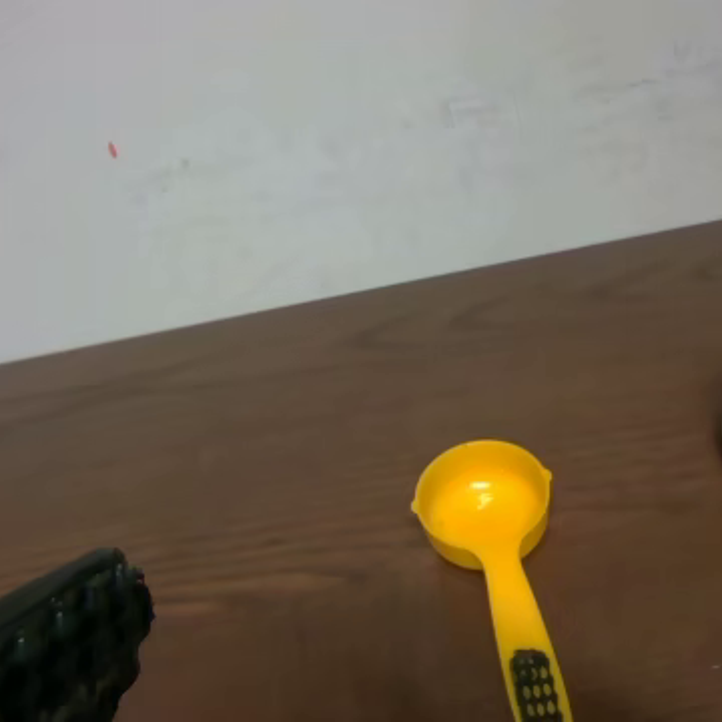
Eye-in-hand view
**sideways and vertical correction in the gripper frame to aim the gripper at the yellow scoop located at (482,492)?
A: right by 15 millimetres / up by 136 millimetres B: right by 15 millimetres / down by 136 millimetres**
B

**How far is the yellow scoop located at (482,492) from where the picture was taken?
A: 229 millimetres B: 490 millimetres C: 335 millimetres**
C

